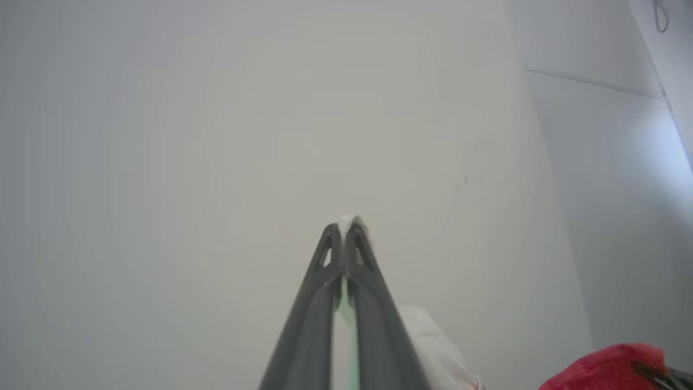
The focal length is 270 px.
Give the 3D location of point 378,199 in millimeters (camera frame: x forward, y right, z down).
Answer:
(479, 55, -12)

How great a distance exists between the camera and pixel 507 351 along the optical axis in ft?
1.28

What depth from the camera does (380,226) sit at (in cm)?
47.6

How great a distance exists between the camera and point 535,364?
386mm

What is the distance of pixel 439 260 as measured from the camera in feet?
1.56

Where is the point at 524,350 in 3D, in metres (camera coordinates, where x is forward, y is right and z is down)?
(0.396, 0.271, 0.221)

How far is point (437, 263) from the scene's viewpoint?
47.4cm

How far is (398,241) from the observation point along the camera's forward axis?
1.561 ft

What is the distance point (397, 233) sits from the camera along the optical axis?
0.48 m

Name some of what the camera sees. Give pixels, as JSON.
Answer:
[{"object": "garment", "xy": [601, 368]}]

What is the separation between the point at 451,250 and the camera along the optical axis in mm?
483
